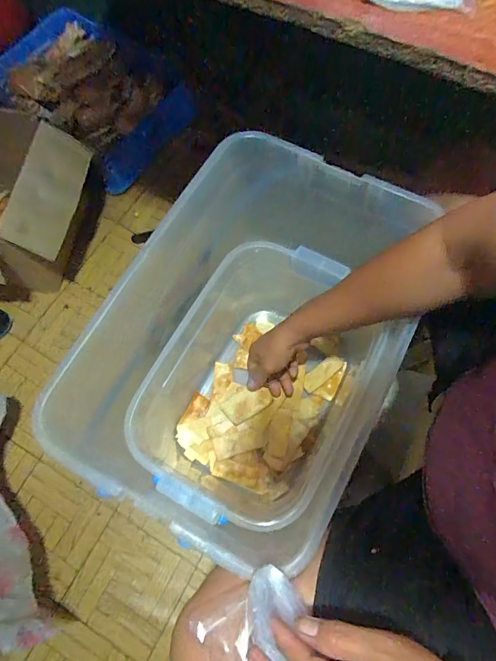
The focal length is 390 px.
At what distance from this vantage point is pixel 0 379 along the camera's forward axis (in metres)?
1.017

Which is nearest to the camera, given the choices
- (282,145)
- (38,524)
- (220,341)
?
(282,145)

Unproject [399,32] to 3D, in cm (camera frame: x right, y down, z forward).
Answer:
(12.9, -24.9, 33.0)

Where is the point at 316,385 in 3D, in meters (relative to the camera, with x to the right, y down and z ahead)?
(0.118, 0.094, 0.642)

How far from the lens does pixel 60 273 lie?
1053 mm

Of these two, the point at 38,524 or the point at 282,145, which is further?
the point at 38,524

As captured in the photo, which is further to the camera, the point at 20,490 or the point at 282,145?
the point at 20,490

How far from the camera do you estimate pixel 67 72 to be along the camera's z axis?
111.7 centimetres

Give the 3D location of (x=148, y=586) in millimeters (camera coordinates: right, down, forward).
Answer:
(-209, 553, 830)

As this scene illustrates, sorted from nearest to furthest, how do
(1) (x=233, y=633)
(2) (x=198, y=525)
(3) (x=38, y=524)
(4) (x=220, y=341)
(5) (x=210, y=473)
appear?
(1) (x=233, y=633) < (2) (x=198, y=525) < (5) (x=210, y=473) < (4) (x=220, y=341) < (3) (x=38, y=524)

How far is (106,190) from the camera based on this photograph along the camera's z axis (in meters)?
1.142

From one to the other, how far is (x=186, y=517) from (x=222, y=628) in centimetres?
10.9

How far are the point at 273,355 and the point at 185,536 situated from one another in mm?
242

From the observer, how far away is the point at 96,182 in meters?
1.124

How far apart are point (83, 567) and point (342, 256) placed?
0.843 meters

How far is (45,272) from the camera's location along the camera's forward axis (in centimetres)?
103.2

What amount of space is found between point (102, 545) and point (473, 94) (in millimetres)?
1007

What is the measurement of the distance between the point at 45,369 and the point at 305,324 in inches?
30.64

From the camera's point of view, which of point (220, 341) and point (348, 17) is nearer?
point (348, 17)

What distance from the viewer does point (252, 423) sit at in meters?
0.619

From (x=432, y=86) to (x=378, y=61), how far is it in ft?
0.171

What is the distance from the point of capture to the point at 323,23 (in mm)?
343

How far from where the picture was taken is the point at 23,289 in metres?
1.062
